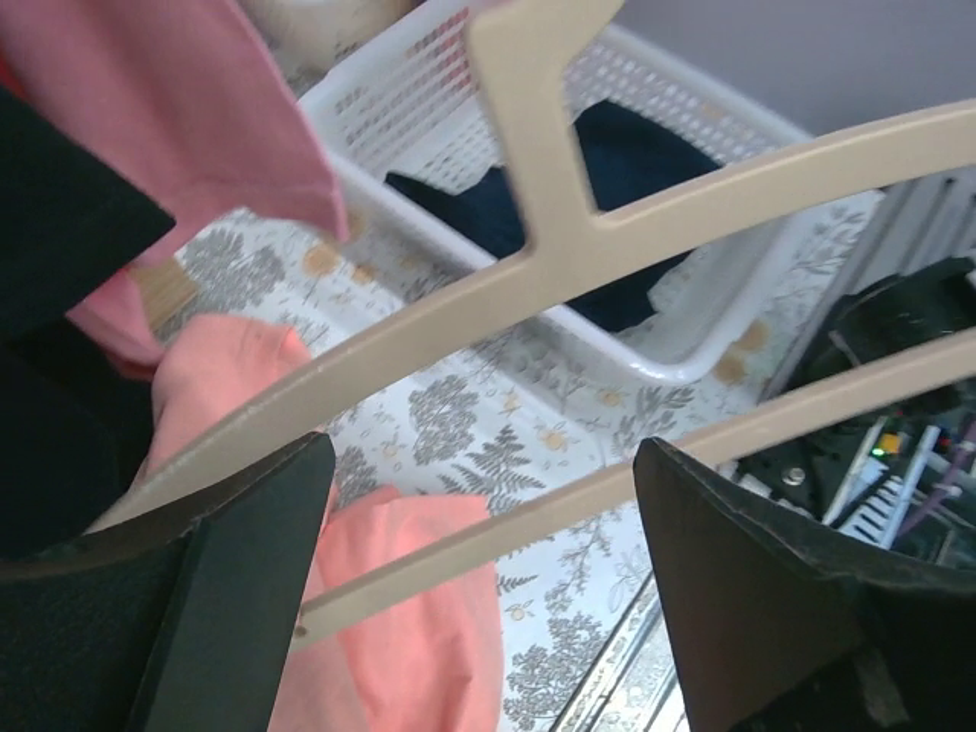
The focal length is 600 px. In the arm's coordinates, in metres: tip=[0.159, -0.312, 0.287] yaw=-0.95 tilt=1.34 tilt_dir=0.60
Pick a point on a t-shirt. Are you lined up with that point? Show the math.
T-shirt: at (398, 642)
Where the gripper would land if lowered straight down: (446, 580)
Error right in the image ≈ -0.027 m
Error up in the image ≈ -0.036 m
Image right, in the arm's axes = (cos(yaw), sin(yaw)) = (cos(-0.95), sin(-0.95)) = (0.582, -0.813)
Image up, in the arm's axes = (-sin(yaw), cos(yaw)) = (0.813, 0.582)
Move = error right * image right + error up * image up = -0.027 * (0.582, -0.813) + (-0.036) * (0.813, 0.582) = (-0.045, 0.001) m
New position = tip + move = (0.159, -0.312) + (-0.045, 0.001) = (0.114, -0.311) m
Distance to move = sqrt((-0.045)^2 + 0.001^2) = 0.045 m
Lined up (within 0.02 m)? 0.045 >= 0.02, so no
